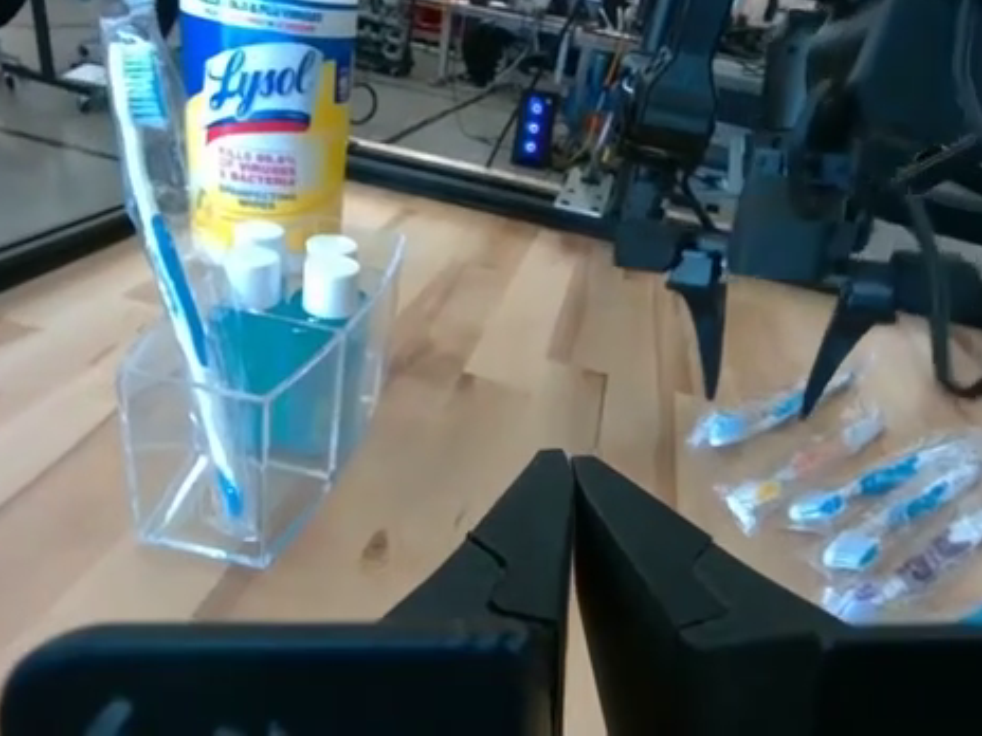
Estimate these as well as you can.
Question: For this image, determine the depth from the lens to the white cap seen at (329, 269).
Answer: 28.2cm

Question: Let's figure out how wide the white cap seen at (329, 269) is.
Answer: 2.2cm

